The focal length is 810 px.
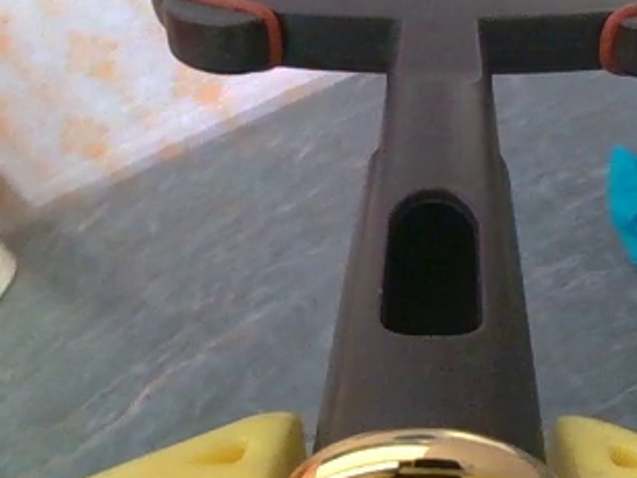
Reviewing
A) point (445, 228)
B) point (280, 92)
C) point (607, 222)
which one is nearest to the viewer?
point (445, 228)

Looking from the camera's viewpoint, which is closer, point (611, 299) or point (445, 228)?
point (445, 228)

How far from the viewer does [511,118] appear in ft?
1.460

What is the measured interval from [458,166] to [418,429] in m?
0.046

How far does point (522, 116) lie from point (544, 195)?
0.247ft

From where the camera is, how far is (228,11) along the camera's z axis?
0.172 m

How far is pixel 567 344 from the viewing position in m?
0.310

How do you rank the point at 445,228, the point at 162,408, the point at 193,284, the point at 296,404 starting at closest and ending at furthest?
the point at 445,228, the point at 296,404, the point at 162,408, the point at 193,284

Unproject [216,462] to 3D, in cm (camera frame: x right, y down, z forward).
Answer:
(-1.0, 2.2, 8.6)

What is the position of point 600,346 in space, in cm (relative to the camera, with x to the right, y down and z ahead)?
(10.7, 4.1, 30.0)

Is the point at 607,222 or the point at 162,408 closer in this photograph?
the point at 607,222

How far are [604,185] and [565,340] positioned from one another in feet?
0.286

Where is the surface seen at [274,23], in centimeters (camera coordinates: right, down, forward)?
(-0.9, -4.5, 16.9)

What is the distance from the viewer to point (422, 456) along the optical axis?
7.3cm

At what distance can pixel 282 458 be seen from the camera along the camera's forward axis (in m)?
0.088

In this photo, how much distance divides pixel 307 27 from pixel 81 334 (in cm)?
44.3

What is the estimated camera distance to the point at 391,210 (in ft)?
0.350

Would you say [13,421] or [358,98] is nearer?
[13,421]

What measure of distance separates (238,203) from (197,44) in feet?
1.318

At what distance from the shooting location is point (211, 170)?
646mm

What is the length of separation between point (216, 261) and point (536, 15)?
1.288 ft

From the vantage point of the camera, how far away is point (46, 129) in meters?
0.781

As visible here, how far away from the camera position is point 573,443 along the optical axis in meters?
0.086
